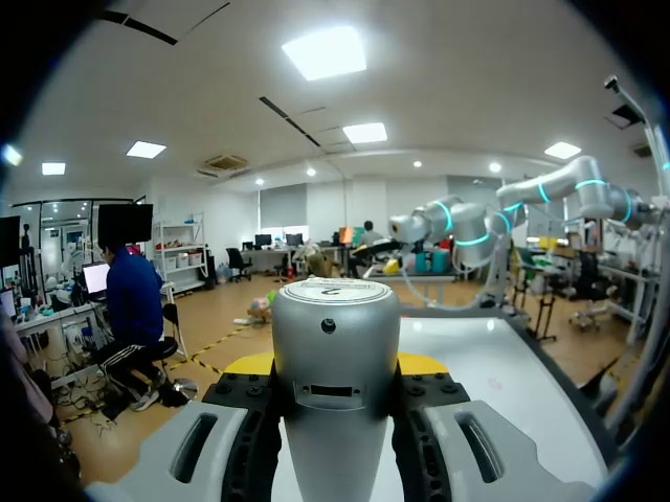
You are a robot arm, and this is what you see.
The spot at pixel (350, 371) sits 7.0 cm from the camera.
The spot at pixel (507, 354) sits 40.8 cm from the camera.
The spot at pixel (393, 331) sits 7.9 cm from the camera.
The probe at (335, 357) sits 7.0 cm from the camera.
The spot at pixel (400, 165) sits 430.5 cm from the camera.
